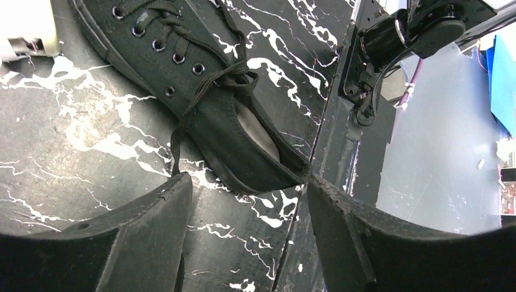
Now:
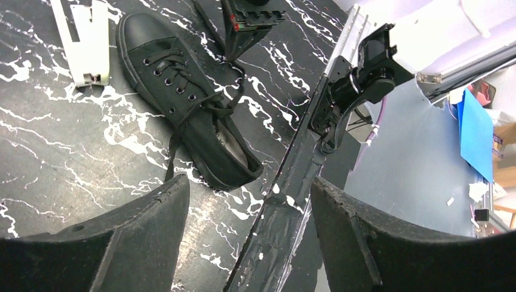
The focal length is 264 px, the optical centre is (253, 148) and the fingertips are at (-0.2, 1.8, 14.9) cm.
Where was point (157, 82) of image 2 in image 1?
[140, 47]
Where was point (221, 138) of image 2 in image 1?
[242, 123]
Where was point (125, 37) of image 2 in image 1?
out of view
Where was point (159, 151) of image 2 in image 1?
[156, 152]
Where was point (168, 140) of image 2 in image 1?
[168, 135]
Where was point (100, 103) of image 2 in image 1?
[52, 86]
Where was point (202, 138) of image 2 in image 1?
[219, 129]
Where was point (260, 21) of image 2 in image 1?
out of view
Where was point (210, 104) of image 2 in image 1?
[229, 79]
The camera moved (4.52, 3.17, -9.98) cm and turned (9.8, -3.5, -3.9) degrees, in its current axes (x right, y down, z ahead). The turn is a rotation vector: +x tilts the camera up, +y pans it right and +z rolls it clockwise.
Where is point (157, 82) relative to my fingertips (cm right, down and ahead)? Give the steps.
Same point in image 1: (140, 47)
Lens distortion: small
With the camera's turn undone = (140, 47) rotated by (-9.8, 3.5, 3.9) degrees = (169, 91)
Disparity in x = 169 - 157 = 12 px
Pixels from centre = 169 - 253 = -84 px
Depth = (focal length · move right - pixels from centre · move ahead) / disparity = (264 · 4.52 - (-84) · (-9.98)) / 12 = (1193.28 - 838.32) / 12 = 354.96 / 12 = 29.6 cm
Right of the camera = (x - centre x) · depth / focal length = (157 - 253) · 29.6 / 264 = -10.8 cm
Down from the camera = (y - centre y) · depth / focal length = (82 - 148) · 29.6 / 264 = -7.4 cm
From the fingertips = (right, down, depth) - fingertips = (-10.8, -7.4, 29.6) - (-0.2, 1.8, 14.9) = (-10.6, -9.2, 14.7) cm
Between the fingers? no
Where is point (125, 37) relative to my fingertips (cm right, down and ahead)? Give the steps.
Same point in image 1: out of view, so can't triangulate
Depth by eye ≈ 29.8 cm
Right of the camera ≈ -14.6 cm
Down from the camera ≈ -12.7 cm
From the fingertips = (right, down, depth) - fingertips = (-14.6, -12.7, 29.8) - (-0.2, 1.8, 14.9) = (-14.4, -14.5, 14.9) cm
Between the fingers? no
